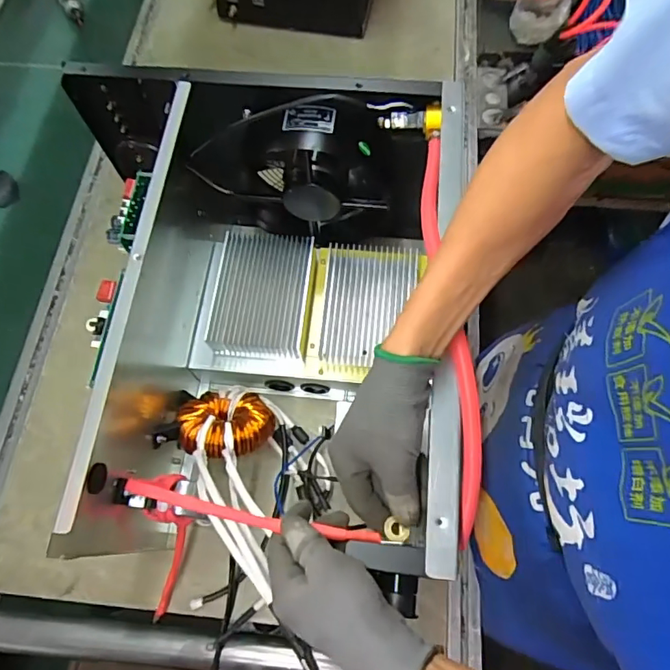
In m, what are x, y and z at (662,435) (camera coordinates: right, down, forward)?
(0.164, 0.051, 0.252)

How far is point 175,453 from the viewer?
66.7cm

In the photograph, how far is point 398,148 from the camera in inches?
23.83

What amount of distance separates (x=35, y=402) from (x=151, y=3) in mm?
846

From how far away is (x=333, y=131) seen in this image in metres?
0.590

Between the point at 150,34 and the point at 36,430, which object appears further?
the point at 150,34

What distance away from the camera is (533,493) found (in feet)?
1.339

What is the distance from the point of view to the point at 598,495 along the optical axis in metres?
0.296

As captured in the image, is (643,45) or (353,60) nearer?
(643,45)

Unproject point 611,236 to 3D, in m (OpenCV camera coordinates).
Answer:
(0.876, -0.312, 1.589)

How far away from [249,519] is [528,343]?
0.309 m

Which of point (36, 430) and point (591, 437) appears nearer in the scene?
point (591, 437)

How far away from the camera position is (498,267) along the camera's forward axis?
0.392m

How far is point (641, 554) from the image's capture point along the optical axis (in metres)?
0.262

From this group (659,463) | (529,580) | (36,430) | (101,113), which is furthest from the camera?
(36,430)

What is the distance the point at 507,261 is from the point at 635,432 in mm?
166

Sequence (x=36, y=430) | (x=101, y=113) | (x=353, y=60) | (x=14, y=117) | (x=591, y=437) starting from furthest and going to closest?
(x=14, y=117)
(x=353, y=60)
(x=36, y=430)
(x=101, y=113)
(x=591, y=437)

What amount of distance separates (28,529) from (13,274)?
42.3 centimetres

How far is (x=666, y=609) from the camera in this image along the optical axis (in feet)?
0.808

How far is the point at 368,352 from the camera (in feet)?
2.184

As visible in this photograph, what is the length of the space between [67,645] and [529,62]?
1.186 metres

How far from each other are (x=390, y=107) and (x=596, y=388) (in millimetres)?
390

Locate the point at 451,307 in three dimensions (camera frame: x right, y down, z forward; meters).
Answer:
(0.090, -0.021, 0.386)
